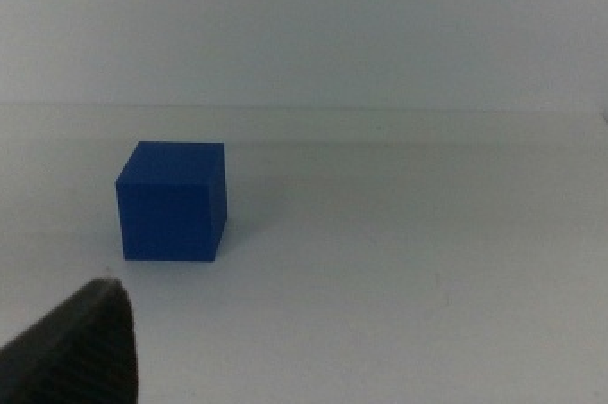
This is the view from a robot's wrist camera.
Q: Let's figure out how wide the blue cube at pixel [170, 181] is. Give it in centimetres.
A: Looks like 6.1cm.
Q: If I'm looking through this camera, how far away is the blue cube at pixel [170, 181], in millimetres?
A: I'd estimate 437mm.
